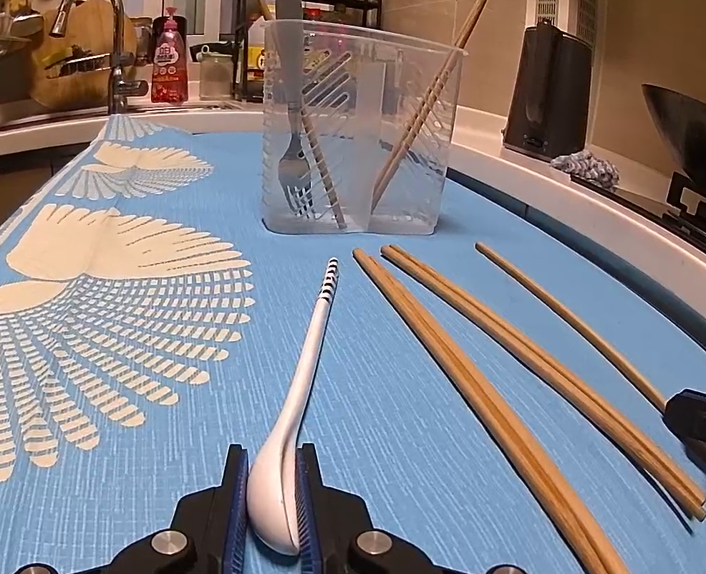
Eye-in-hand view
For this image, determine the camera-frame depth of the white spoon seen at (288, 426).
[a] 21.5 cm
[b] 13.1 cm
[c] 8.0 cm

b

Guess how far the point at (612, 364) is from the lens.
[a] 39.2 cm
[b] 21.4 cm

b

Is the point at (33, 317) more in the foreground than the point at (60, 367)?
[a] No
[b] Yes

a

